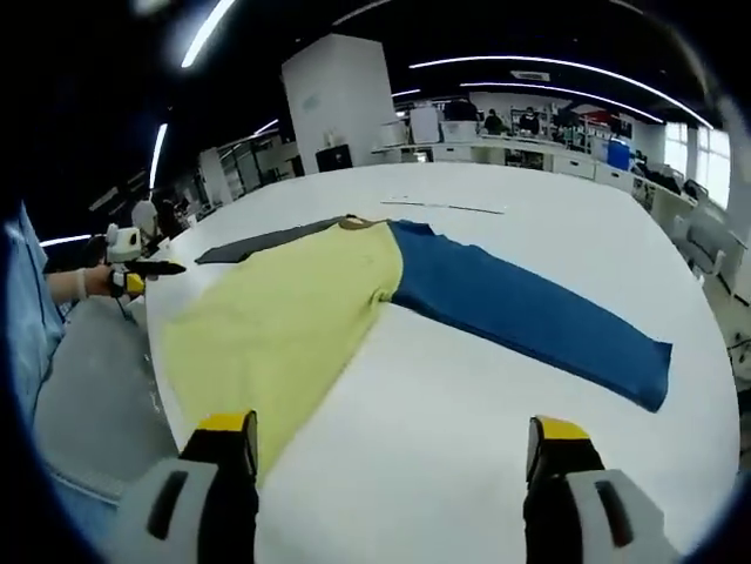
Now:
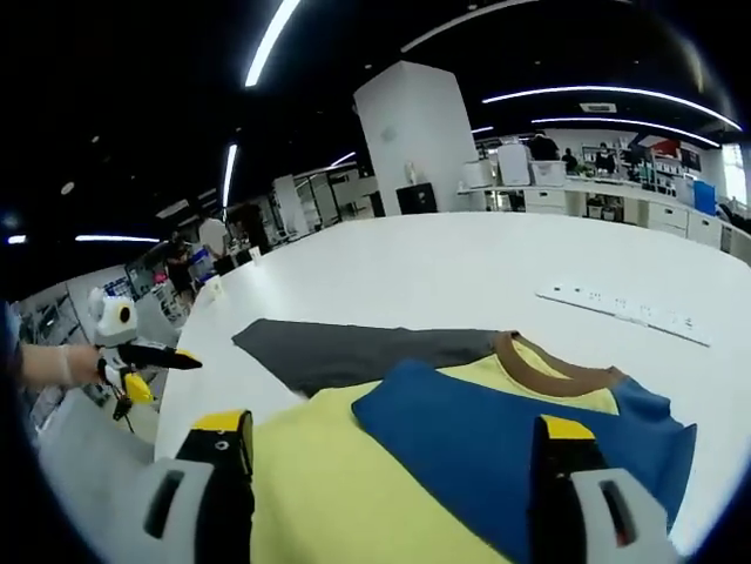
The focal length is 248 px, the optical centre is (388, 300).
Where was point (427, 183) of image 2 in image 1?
[344, 145]
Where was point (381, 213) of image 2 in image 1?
[301, 173]
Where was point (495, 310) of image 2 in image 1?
[350, 212]
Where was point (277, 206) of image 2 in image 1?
[202, 180]
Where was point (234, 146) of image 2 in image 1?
[164, 124]
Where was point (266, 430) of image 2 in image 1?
[223, 278]
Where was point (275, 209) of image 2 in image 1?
[200, 184]
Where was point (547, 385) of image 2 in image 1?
[355, 226]
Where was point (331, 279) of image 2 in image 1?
[258, 218]
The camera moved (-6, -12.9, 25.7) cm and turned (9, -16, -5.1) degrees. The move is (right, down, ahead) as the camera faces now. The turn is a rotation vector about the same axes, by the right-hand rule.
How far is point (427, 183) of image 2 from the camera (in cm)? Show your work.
Same point in image 1: (344, 145)
Lens distortion: too large to triangulate
Estimated depth ≈ 226.6 cm
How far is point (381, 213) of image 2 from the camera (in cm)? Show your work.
Same point in image 1: (301, 173)
Lens distortion: too large to triangulate
Estimated depth ≈ 321.7 cm
